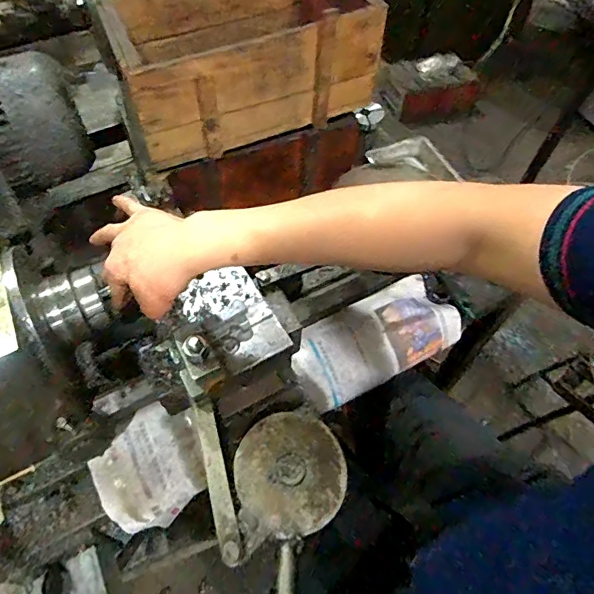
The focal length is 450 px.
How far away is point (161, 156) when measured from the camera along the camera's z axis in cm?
60.1

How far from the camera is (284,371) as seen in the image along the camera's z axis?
499mm

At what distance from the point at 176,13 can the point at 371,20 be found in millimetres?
315

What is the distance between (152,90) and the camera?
1.707ft

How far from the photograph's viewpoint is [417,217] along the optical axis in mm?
328

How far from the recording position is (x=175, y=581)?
1.135 m

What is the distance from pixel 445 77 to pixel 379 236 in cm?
212.8

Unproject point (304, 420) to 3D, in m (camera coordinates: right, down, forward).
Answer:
(0.006, 0.115, 0.449)

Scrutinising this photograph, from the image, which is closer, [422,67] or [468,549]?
[468,549]

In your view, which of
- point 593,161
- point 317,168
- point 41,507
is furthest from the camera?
point 593,161

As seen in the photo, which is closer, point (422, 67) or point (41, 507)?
point (41, 507)

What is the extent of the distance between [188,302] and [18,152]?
1.176ft

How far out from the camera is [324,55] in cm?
59.8

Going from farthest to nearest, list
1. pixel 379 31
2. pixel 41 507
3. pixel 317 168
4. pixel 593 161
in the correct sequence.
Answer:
pixel 593 161 → pixel 317 168 → pixel 379 31 → pixel 41 507

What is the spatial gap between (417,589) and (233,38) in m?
0.790

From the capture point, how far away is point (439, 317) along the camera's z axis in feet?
2.308

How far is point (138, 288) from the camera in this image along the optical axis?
1.269 ft

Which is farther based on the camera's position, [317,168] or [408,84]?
[408,84]

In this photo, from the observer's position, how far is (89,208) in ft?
2.749

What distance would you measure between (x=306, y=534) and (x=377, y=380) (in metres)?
0.286

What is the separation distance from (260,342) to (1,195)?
0.416 meters

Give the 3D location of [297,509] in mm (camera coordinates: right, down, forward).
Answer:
(-1, 182, 414)

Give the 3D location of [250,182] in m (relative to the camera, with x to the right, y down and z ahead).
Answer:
(-0.077, -0.189, 0.729)
